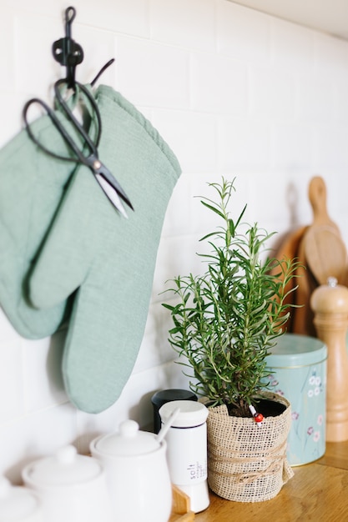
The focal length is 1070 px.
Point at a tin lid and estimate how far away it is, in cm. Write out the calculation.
Pixel: (296, 351)
Edge pixels: (267, 356), (326, 348)
Apparent span = √((326 - 267)² + (356 - 348)²) = 60 px
Physical span ≈ 8.3 cm
Distance = focal length × physical span / apparent span = 1070 × 8.3 / 60 = 148.0 cm
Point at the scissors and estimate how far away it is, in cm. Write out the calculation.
Pixel: (78, 154)
Edge pixels: (37, 97), (127, 216)
Apparent span = √((127 - 37)² + (216 - 97)²) = 149 px
Physical span ≈ 17.2 cm
Distance = focal length × physical span / apparent span = 1070 × 17.2 / 149 = 123.5 cm
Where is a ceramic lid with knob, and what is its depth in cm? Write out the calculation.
Pixel: (63, 469)
Edge pixels: (22, 474), (100, 464)
Apparent span = √((100 - 22)² + (474 - 464)²) = 79 px
Physical span ≈ 8.4 cm
Distance = focal length × physical span / apparent span = 1070 × 8.4 / 79 = 113.8 cm
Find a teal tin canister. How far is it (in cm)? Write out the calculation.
Pixel: (301, 392)
Edge pixels: (295, 333), (308, 462)
Apparent span = √((308 - 295)² + (462 - 333)²) = 130 px
Physical span ≈ 17.7 cm
Distance = focal length × physical span / apparent span = 1070 × 17.7 / 130 = 145.7 cm
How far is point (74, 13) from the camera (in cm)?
124.5
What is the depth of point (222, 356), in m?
1.369
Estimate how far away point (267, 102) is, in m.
1.676
